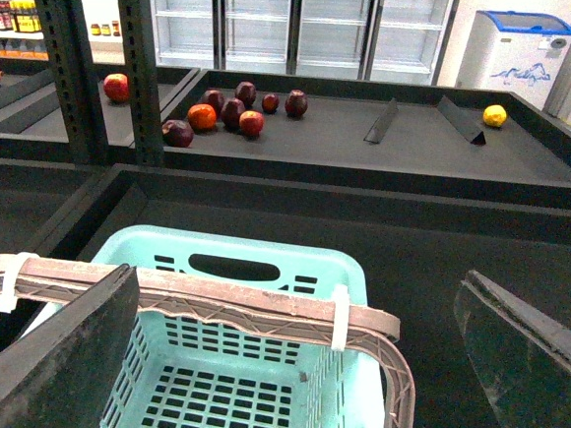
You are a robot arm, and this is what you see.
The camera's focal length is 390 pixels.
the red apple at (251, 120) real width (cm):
7.2
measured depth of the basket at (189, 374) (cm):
51.3
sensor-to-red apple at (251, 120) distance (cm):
118.4
